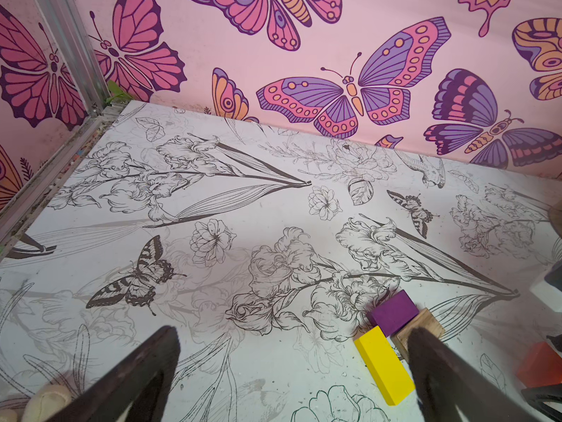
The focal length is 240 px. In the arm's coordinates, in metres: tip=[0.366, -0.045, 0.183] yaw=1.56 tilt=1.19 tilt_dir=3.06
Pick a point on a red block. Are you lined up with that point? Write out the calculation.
Red block: pixel (543, 368)
Spot straight below the gripper: (258, 391)
Gap right in the picture ≈ 0.328 m
Gap up in the picture ≈ 0.025 m
Picture right, in the arm's axes = (cos(yaw), sin(yaw)) = (cos(1.56), sin(1.56)) = (0.011, 1.000)
Picture up, in the arm's axes = (-sin(yaw), cos(yaw)) = (-1.000, 0.011)
Move = gap right * picture right + gap up * picture up = 0.328 * (0.011, 1.000) + 0.025 * (-1.000, 0.011) = (-0.021, 0.328) m
Goal = tip + move = (0.366, -0.045) + (-0.021, 0.328) = (0.345, 0.283) m
Length of the move = sqrt((-0.021)^2 + 0.328^2) = 0.329 m
Lined up (within 0.02 m)? 0.329 >= 0.02, so no
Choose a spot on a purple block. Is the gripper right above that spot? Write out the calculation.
Purple block: pixel (398, 309)
Spot straight below the gripper: (258, 391)
Gap right in the picture ≈ 0.158 m
Gap up in the picture ≈ 0.075 m
Picture right, in the arm's axes = (cos(yaw), sin(yaw)) = (cos(1.56), sin(1.56)) = (0.011, 1.000)
Picture up, in the arm's axes = (-sin(yaw), cos(yaw)) = (-1.000, 0.011)
Move = gap right * picture right + gap up * picture up = 0.158 * (0.011, 1.000) + 0.075 * (-1.000, 0.011) = (-0.073, 0.159) m
Goal = tip + move = (0.366, -0.045) + (-0.073, 0.159) = (0.293, 0.114) m
Length of the move = sqrt((-0.073)^2 + 0.159^2) = 0.175 m
Lined up (within 0.02 m)? 0.175 >= 0.02, so no
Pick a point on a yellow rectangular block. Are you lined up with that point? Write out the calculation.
Yellow rectangular block: pixel (393, 380)
Spot straight below the gripper: (258, 391)
Gap right in the picture ≈ 0.134 m
Gap up in the picture ≈ 0.008 m
Picture right, in the arm's axes = (cos(yaw), sin(yaw)) = (cos(1.56), sin(1.56)) = (0.011, 1.000)
Picture up, in the arm's axes = (-sin(yaw), cos(yaw)) = (-1.000, 0.011)
Move = gap right * picture right + gap up * picture up = 0.134 * (0.011, 1.000) + 0.008 * (-1.000, 0.011) = (-0.007, 0.134) m
Goal = tip + move = (0.366, -0.045) + (-0.007, 0.134) = (0.359, 0.089) m
Length of the move = sqrt((-0.007)^2 + 0.134^2) = 0.134 m
Lined up (within 0.02 m)? 0.134 >= 0.02, so no
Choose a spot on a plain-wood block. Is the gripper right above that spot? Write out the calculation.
Plain-wood block: pixel (400, 341)
Spot straight below the gripper: (258, 391)
Gap right in the picture ≈ 0.153 m
Gap up in the picture ≈ 0.043 m
Picture right, in the arm's axes = (cos(yaw), sin(yaw)) = (cos(1.56), sin(1.56)) = (0.011, 1.000)
Picture up, in the arm's axes = (-sin(yaw), cos(yaw)) = (-1.000, 0.011)
Move = gap right * picture right + gap up * picture up = 0.153 * (0.011, 1.000) + 0.043 * (-1.000, 0.011) = (-0.041, 0.153) m
Goal = tip + move = (0.366, -0.045) + (-0.041, 0.153) = (0.325, 0.108) m
Length of the move = sqrt((-0.041)^2 + 0.153^2) = 0.158 m
Lined up (within 0.02 m)? 0.158 >= 0.02, so no
